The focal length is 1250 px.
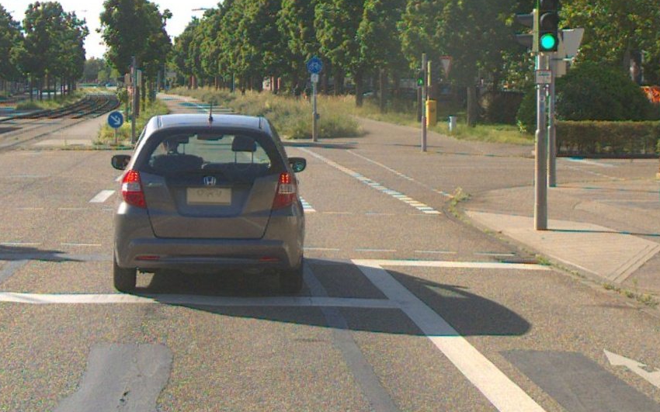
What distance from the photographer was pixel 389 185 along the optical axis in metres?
27.2

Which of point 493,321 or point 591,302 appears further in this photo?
point 591,302

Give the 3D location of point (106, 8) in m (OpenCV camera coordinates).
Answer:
(-9.82, -8.24, 54.24)

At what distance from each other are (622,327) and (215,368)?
358 centimetres

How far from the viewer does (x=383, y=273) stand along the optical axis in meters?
12.6

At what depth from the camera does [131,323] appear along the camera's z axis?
9333 millimetres

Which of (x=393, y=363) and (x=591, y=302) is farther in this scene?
(x=591, y=302)

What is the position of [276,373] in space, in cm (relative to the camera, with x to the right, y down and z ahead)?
(-33, 96, 762)

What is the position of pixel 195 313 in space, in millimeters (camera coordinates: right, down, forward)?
(-1035, 790, 9660)

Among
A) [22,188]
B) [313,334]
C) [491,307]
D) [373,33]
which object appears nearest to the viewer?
[313,334]

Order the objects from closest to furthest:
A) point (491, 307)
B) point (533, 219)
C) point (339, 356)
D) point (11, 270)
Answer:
point (339, 356) < point (491, 307) < point (11, 270) < point (533, 219)

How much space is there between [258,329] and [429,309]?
1.74 metres

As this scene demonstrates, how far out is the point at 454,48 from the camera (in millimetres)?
53847

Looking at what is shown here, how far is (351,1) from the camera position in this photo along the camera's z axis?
7345 centimetres

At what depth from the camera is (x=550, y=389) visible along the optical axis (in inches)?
297

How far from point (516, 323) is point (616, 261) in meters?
4.46

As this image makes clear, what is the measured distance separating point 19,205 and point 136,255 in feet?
35.4

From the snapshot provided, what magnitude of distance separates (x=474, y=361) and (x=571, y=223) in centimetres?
1032

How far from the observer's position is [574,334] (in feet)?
31.0

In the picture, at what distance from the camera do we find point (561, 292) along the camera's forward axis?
38.2 feet

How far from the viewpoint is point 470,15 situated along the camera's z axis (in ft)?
171

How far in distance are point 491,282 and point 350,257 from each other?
87.0 inches

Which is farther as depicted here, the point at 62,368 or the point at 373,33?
the point at 373,33
